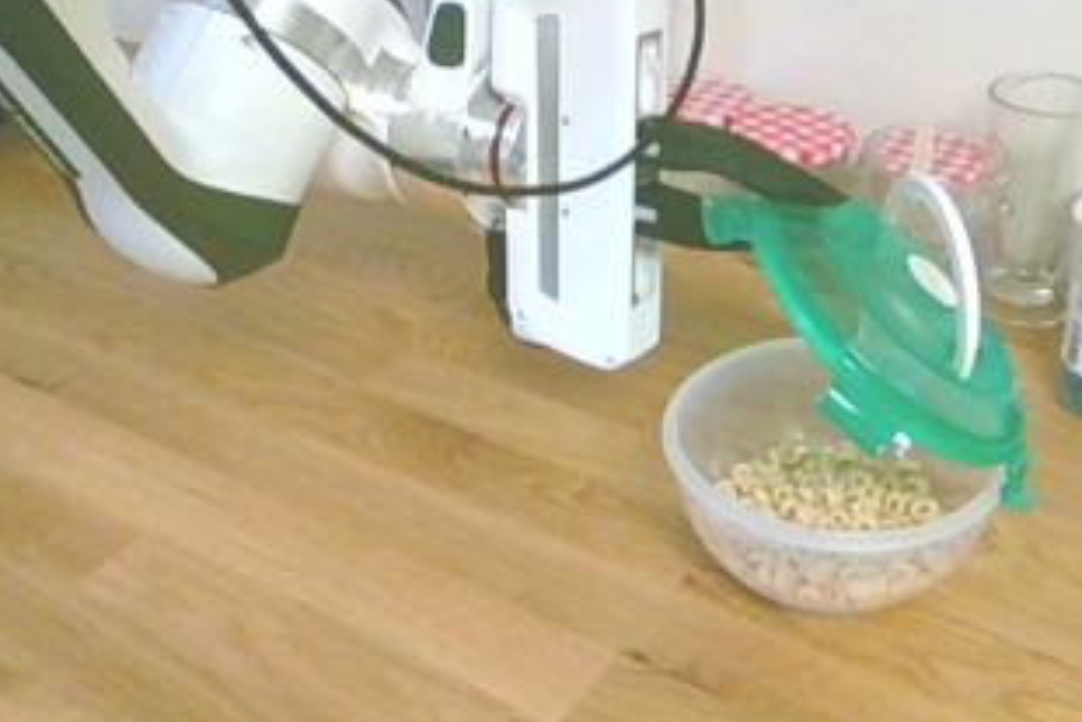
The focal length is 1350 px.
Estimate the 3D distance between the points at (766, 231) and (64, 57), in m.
0.29
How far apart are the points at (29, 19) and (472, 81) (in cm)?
21.3
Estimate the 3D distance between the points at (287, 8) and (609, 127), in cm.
15.4
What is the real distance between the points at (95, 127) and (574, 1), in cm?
21.3
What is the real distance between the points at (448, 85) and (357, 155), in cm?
7.3
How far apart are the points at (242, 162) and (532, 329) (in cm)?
16.9
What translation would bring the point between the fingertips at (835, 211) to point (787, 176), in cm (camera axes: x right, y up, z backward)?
-2.2, 1.5, 0.1
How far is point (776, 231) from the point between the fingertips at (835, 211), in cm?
2.8
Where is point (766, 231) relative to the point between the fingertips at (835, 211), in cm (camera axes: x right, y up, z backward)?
-3.0, -0.9, -1.0
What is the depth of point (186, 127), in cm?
58.6
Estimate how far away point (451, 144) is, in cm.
64.5
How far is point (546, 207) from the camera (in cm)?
66.0
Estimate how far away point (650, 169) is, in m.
0.62
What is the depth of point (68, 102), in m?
0.51
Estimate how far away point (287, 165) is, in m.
0.61
